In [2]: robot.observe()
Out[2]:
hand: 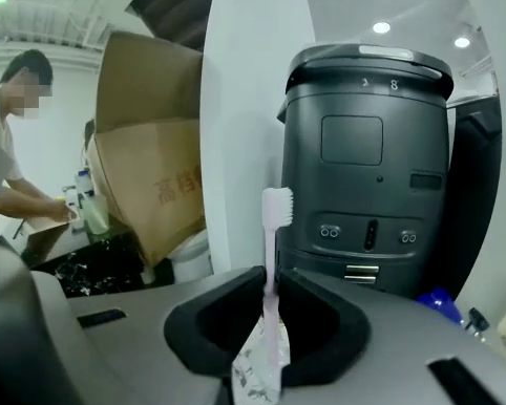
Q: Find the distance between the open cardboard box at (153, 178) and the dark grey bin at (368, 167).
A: The direct distance between the open cardboard box at (153, 178) and the dark grey bin at (368, 167) works out to 65.7cm.
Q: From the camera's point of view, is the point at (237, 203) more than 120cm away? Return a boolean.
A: False
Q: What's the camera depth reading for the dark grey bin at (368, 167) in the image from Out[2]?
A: The dark grey bin at (368, 167) in the image from Out[2] has a depth from the camera of 32.9cm.
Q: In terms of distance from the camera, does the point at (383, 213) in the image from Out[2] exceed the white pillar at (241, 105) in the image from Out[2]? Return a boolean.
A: False
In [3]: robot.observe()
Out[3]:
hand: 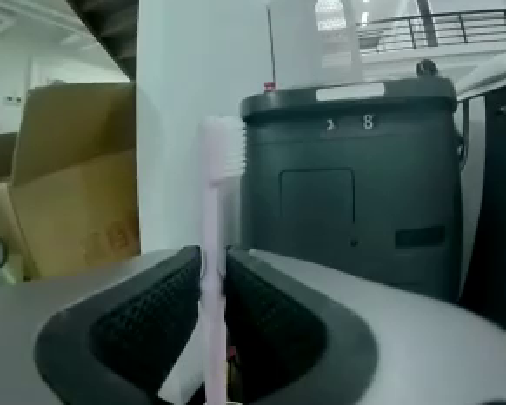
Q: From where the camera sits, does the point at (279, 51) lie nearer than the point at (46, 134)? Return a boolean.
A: False
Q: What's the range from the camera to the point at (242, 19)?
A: The distance from the camera to the point at (242, 19) is 106.2cm.
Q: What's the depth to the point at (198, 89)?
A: In camera coordinates, the point at (198, 89) has a depth of 74.1cm.
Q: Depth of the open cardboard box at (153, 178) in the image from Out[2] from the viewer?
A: The camera is separated from the open cardboard box at (153, 178) in the image from Out[2] by 50.0cm.
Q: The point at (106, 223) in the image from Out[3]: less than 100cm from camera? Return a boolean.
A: True
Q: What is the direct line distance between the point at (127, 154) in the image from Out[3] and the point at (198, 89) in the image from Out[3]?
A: The point at (127, 154) in the image from Out[3] and the point at (198, 89) in the image from Out[3] sit about 32.6cm from each other.
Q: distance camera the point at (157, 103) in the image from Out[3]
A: The distance between the lens and the point at (157, 103) in the image from Out[3] is 59.0cm.
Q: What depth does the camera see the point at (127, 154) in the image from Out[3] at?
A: The depth of the point at (127, 154) in the image from Out[3] is 80.4cm.
